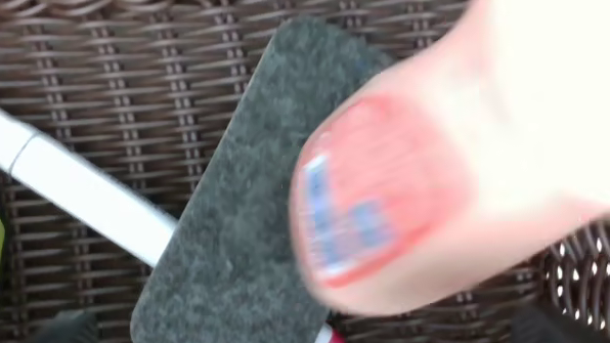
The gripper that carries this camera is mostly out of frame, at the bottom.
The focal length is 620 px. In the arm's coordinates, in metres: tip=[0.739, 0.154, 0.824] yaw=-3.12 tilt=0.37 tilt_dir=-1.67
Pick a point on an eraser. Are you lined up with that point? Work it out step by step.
Eraser: pixel (253, 223)
Going straight down, the gripper lands at: (290, 274)
Offset right in the image ≈ -0.011 m
Offset up in the image ≈ 0.014 m
Image right, in the arm's axes = (cos(yaw), sin(yaw)) = (cos(-3.12), sin(-3.12)) = (-1.000, -0.022)
Image up, in the arm's axes = (-sin(yaw), cos(yaw)) = (0.022, -1.000)
Move = offset right × image right + offset up × image up = -0.011 × (-1.000, -0.022) + 0.014 × (0.022, -1.000) = (0.011, -0.014) m
New position = tip + move = (0.739, 0.154) + (0.011, -0.014) = (0.750, 0.140) m
Length of the move = √(0.011² + (-0.014)²) = 0.018 m
Lined up (within 0.02 m)? 0.018 < 0.02, so yes
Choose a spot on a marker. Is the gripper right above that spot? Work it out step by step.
Marker: pixel (79, 183)
Going straight down, the gripper lands at: (290, 274)
Offset right in the image ≈ -0.063 m
Offset up in the image ≈ 0.026 m
Image right, in the arm's axes = (cos(yaw), sin(yaw)) = (cos(-3.12), sin(-3.12)) = (-1.000, -0.022)
Image up, in the arm's axes = (-sin(yaw), cos(yaw)) = (0.022, -1.000)
Move = offset right × image right + offset up × image up = -0.063 × (-1.000, -0.022) + 0.026 × (0.022, -1.000) = (0.064, -0.025) m
New position = tip + move = (0.739, 0.154) + (0.064, -0.025) = (0.803, 0.129) m
Length of the move = √(0.064² + (-0.025)²) = 0.069 m
Lined up (within 0.02 m)? 0.069 ≥ 0.02, so no
